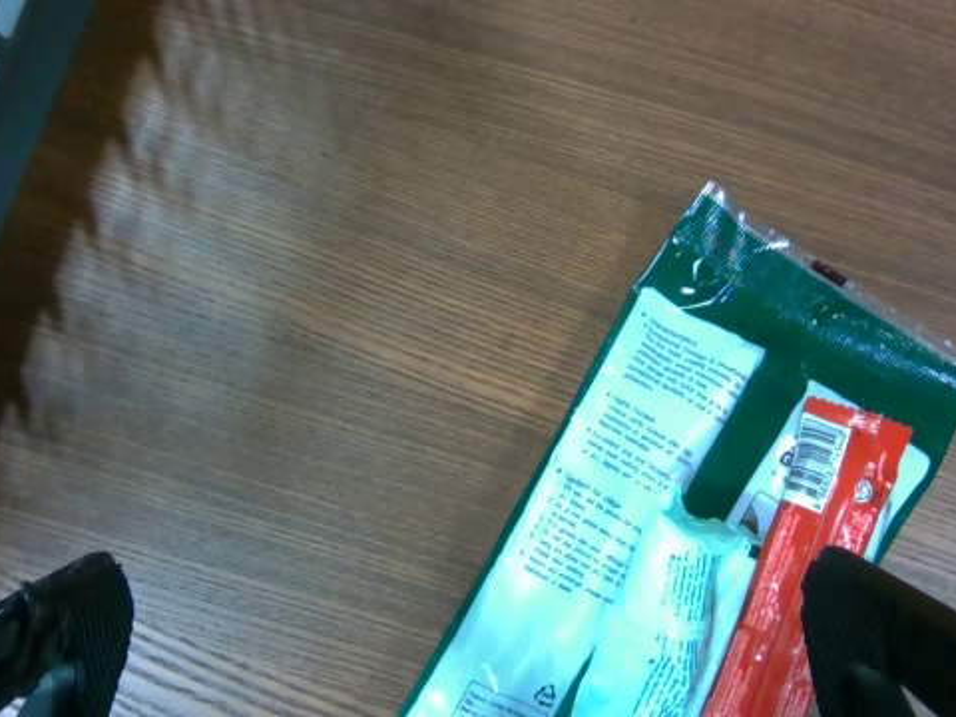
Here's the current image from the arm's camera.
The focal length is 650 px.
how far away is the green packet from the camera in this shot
That's 24.6 centimetres.
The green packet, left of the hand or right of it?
Right, as far as I can tell.
